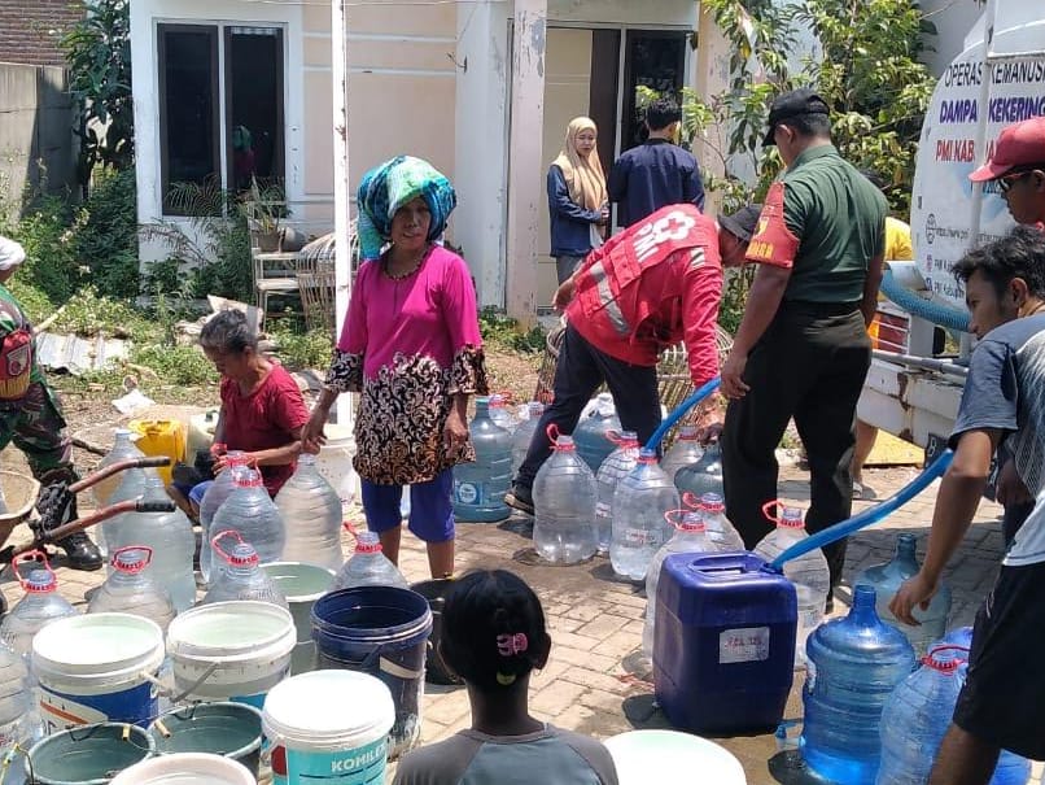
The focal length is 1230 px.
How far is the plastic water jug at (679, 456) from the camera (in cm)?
625.8
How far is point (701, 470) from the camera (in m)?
6.11
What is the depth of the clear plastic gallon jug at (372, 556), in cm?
427.0
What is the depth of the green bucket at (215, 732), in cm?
352.0
